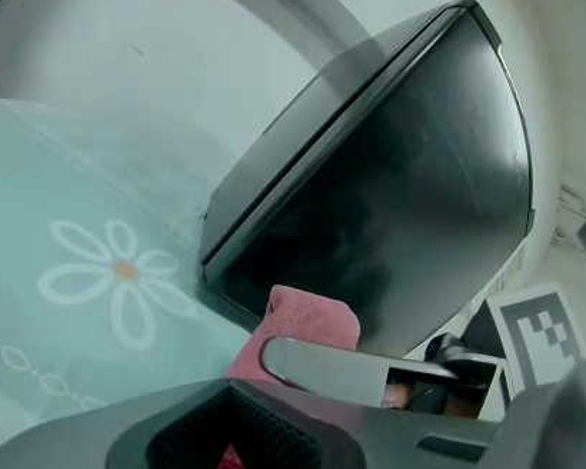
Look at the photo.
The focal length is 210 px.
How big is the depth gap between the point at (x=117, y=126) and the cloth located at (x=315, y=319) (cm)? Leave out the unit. 39.1
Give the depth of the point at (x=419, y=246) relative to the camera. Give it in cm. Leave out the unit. 24.5
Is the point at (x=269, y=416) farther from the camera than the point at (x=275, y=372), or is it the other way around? point at (x=275, y=372)
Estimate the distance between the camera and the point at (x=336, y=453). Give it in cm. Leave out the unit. 4.2
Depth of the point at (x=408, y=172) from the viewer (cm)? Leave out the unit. 20.5
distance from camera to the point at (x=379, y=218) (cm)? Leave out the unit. 21.5
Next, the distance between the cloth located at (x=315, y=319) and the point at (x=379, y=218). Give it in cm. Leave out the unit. 12.7
